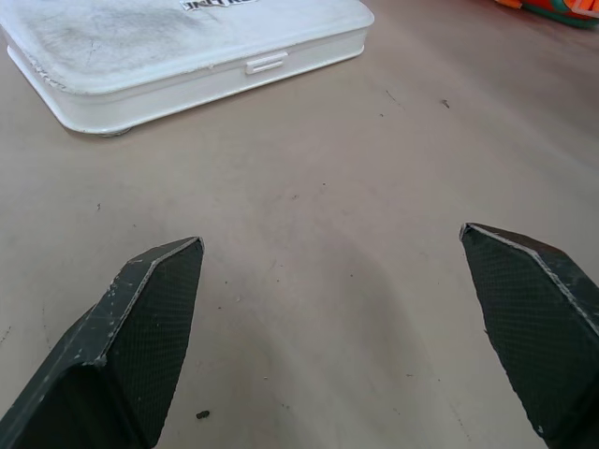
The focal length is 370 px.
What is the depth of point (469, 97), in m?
0.245
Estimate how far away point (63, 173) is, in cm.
14.6
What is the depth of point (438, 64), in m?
0.268
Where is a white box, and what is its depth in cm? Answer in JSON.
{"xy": [179, 52], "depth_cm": 16.1}
